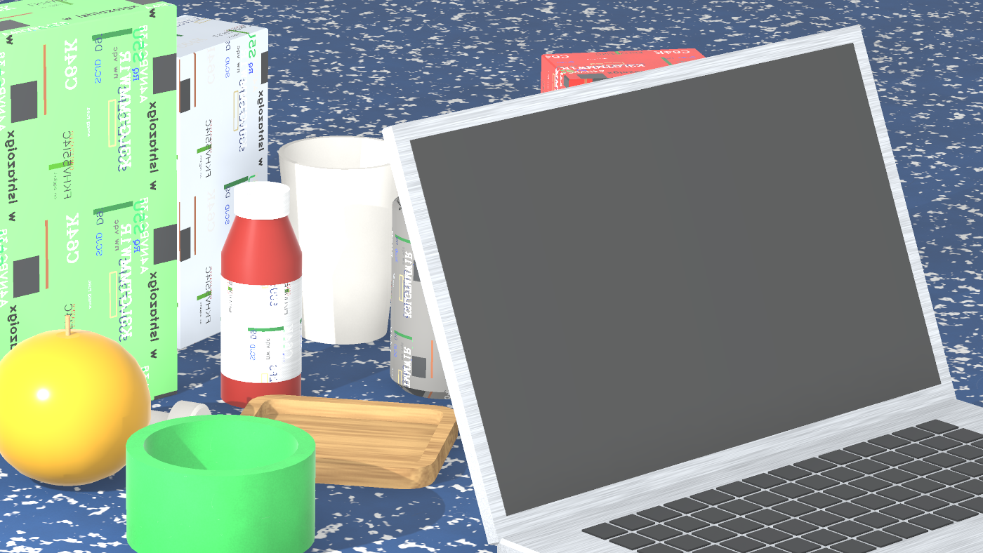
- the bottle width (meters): 0.04
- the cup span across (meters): 0.05
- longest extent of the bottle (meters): 0.12
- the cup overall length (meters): 0.12
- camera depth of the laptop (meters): 2.21
